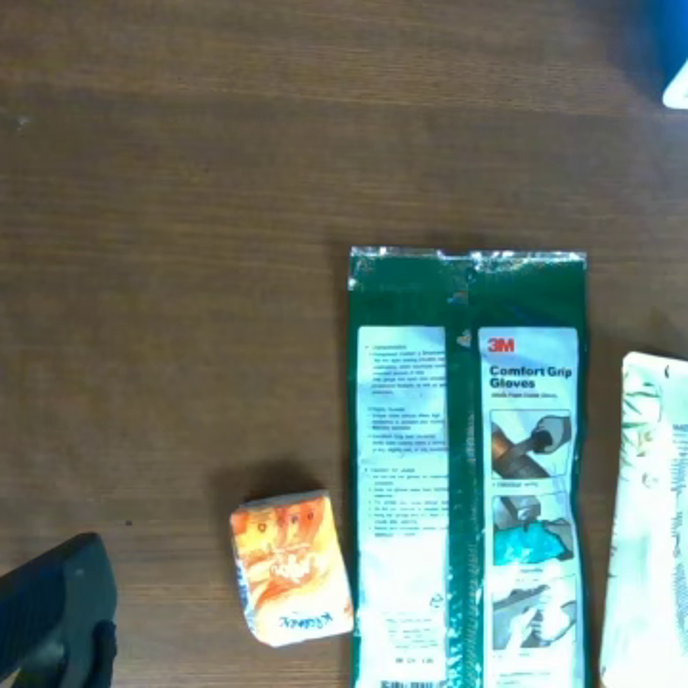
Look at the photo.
Operator: The small orange packet seen at <293, 580> is the target. Which way does the dark green packet seen at <467, 322> have to move in the image to reach it, right or left?
A. left B. right
Robot: A
Operator: The small orange packet seen at <293, 580> won't move. To reach it, does the dark green packet seen at <467, 322> go up or down in the image?
A. up B. down
Robot: B
Operator: Would advancing the gripper 7in along its pointing direction carry the fingertips beyond the point level with the dark green packet seen at <467, 322>?
A. No B. Yes
Robot: A
